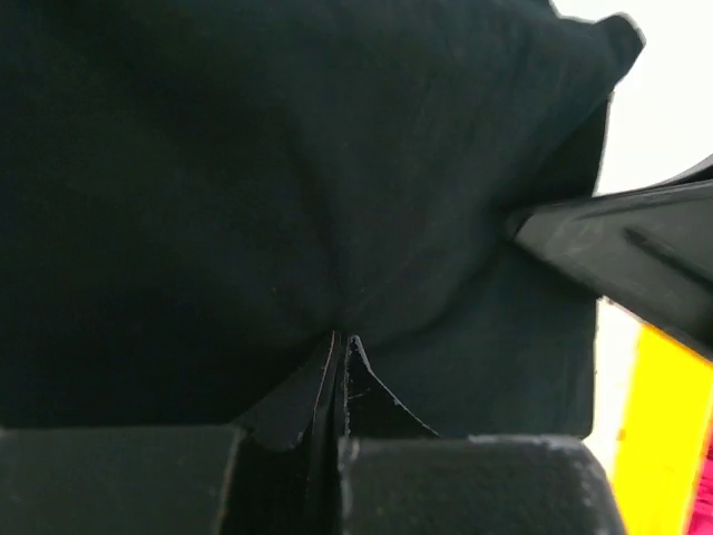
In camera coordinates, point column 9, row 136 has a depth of 87 mm.
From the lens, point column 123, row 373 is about 109 mm away.
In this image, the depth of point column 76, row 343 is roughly 101 mm.
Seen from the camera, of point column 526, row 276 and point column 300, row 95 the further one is point column 526, row 276.
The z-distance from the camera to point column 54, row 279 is 96 mm.
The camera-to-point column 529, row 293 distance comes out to 217 mm.
